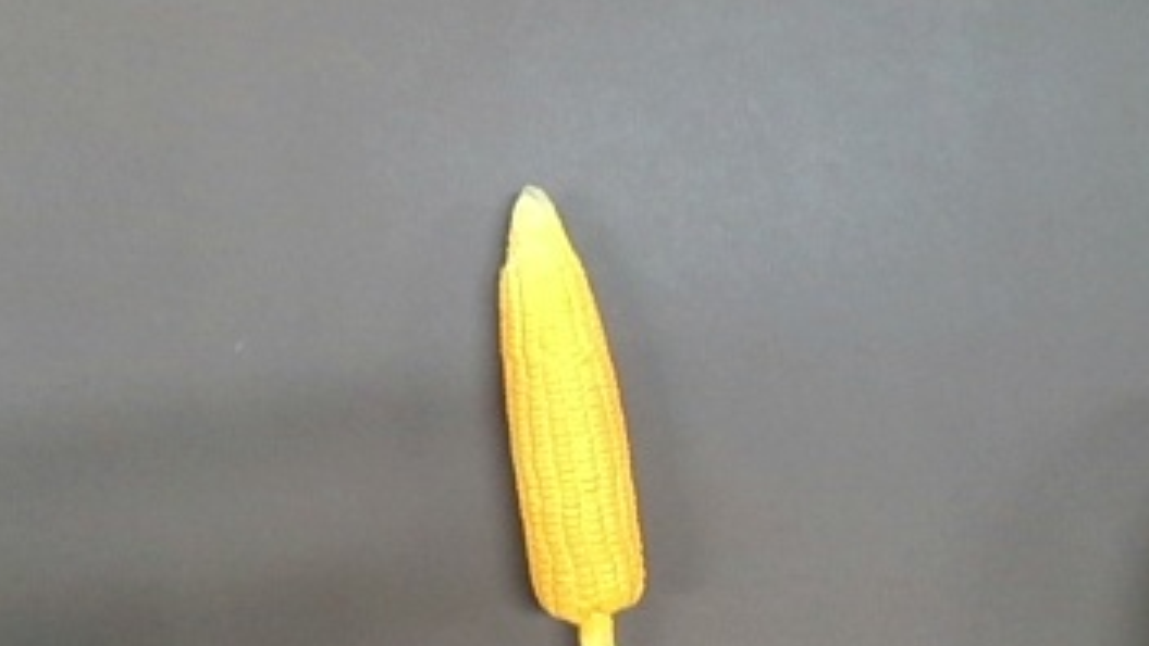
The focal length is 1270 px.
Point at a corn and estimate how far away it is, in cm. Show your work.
Location: (572, 464)
Edges: (510, 441), (626, 425)
Apparent size = sqrt((626 - 510)**2 + (441 - 425)**2) = 117 px
Actual size ~ 4.8 cm
Distance from the camera = focal length * actual size / apparent size = 1270 * 4.8 / 117 = 52.1 cm
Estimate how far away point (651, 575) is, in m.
0.559
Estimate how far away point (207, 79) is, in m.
0.539
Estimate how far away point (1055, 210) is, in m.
0.542
